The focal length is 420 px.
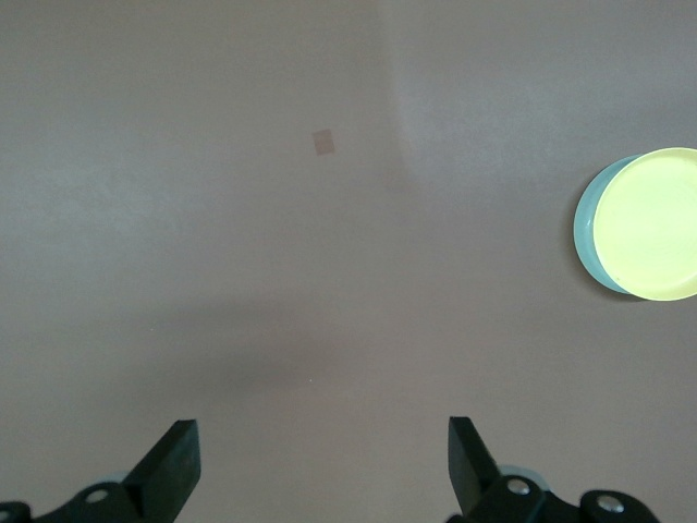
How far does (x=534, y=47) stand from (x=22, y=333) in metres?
0.78

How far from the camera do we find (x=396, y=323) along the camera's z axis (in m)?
0.56

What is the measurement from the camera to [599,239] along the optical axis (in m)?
0.53

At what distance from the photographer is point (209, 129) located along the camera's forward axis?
540mm

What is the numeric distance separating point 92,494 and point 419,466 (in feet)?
1.84

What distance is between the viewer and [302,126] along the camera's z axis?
53.7 centimetres

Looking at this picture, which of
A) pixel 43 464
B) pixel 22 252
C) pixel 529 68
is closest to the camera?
pixel 529 68

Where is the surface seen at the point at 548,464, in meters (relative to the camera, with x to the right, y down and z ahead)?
(0.274, 0.277, 0.584)

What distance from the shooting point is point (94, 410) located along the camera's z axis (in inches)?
23.29

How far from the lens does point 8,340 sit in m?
0.58

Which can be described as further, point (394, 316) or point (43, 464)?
point (43, 464)

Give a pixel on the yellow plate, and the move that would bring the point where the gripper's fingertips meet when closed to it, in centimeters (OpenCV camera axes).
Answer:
(653, 223), offset (39.2, -11.6, 36.4)

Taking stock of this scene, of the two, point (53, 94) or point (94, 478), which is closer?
point (53, 94)

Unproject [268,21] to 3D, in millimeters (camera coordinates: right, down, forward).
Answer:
(-104, -305, 522)

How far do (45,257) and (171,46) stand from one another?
0.33m

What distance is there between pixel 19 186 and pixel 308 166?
38.7 centimetres

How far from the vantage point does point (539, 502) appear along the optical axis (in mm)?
98

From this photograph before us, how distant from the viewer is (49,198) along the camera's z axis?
1.825 feet
